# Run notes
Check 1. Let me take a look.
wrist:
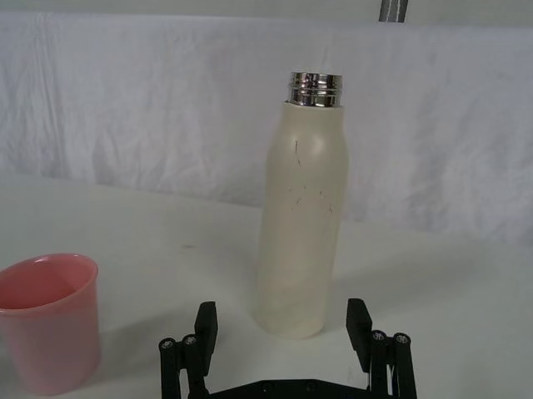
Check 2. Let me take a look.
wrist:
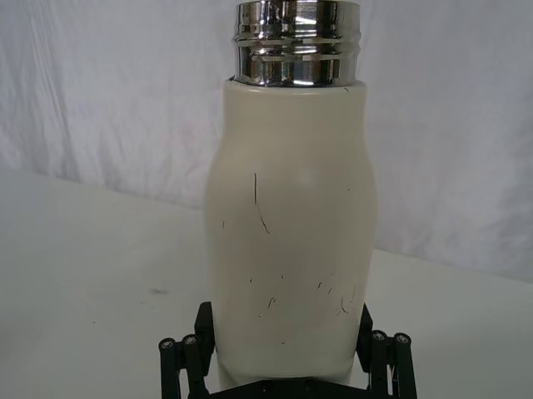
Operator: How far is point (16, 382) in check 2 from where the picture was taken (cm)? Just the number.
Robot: 22.7
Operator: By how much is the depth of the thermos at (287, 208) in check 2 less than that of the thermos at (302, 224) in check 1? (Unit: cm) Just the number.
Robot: 15.7
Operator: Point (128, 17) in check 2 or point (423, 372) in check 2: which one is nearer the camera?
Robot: point (423, 372) in check 2
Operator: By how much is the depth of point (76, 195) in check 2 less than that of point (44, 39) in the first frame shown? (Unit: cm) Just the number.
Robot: 10.4
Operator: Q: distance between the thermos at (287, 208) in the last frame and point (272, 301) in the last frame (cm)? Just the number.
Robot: 3.8
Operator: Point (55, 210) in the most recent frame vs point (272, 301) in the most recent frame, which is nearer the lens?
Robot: point (272, 301) in the most recent frame
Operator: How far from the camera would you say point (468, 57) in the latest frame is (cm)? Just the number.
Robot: 33.1
